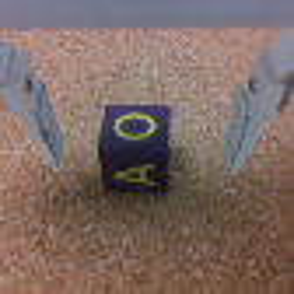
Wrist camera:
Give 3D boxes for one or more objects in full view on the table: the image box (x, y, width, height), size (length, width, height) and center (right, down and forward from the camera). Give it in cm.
purple letter cube: [98, 105, 74, 87]; [3.5, 3.4, 3.5]; [-0.6, 0.2, 20.0] cm

